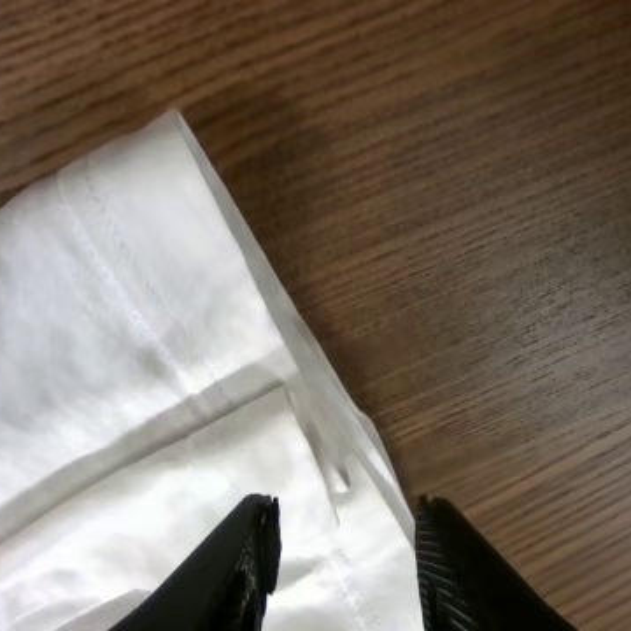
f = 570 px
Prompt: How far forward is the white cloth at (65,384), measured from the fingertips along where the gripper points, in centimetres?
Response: Estimated 4.5 centimetres.

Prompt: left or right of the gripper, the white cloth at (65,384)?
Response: From what I can see, left.

